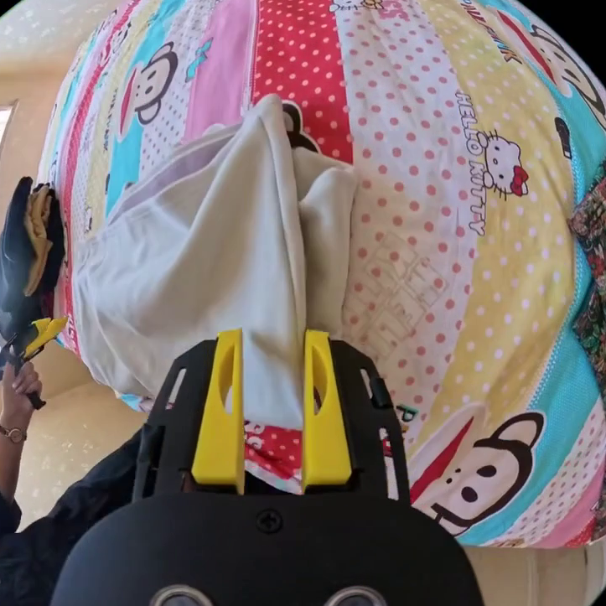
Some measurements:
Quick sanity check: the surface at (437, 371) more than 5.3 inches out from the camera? yes
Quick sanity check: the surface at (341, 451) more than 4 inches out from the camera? no
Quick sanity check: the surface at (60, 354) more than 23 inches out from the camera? yes
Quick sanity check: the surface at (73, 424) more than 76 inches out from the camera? no
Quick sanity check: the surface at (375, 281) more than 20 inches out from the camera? no
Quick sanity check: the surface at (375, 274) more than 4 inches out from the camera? yes
